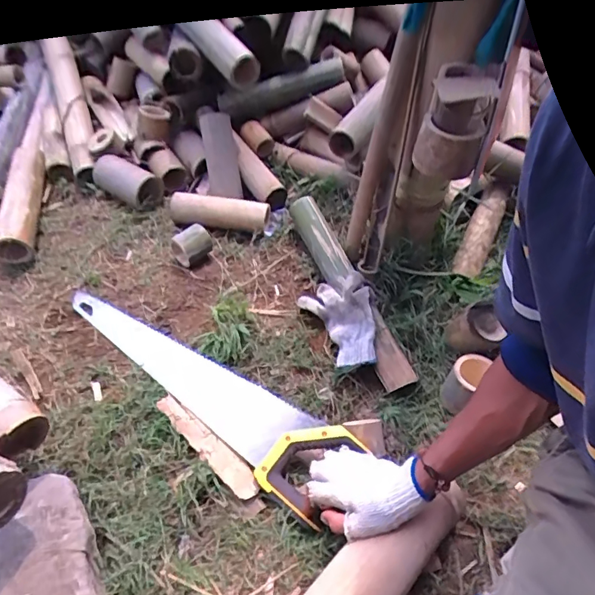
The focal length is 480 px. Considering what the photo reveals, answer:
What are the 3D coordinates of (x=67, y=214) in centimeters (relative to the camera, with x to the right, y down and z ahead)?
(-49.9, -17.9, 103.6)

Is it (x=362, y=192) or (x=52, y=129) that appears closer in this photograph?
(x=362, y=192)

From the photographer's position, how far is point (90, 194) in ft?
3.47

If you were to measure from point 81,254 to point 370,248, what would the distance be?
0.55 meters

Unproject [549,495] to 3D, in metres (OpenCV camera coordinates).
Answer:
(0.185, 0.145, 0.349)

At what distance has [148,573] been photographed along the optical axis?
612 millimetres

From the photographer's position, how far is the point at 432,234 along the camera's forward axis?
903 millimetres

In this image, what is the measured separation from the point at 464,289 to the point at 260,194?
451mm

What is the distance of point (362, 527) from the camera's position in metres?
0.57

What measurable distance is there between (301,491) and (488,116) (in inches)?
23.06

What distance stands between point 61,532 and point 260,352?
14.70 inches

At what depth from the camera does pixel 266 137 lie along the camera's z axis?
1.09m

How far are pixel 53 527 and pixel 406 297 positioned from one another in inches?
25.76

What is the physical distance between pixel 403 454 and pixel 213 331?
0.37m

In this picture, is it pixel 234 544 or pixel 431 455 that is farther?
pixel 234 544

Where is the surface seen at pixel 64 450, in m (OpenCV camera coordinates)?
(-0.333, 0.219, 0.682)

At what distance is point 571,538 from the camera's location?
28.2cm

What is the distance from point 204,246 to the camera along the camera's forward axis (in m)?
0.90

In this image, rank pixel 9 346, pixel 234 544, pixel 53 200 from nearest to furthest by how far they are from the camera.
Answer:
pixel 234 544 < pixel 9 346 < pixel 53 200

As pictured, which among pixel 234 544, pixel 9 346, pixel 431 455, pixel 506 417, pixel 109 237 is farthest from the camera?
pixel 109 237

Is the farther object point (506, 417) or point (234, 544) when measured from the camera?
point (234, 544)

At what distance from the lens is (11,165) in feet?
3.44

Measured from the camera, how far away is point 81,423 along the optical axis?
71.2 cm
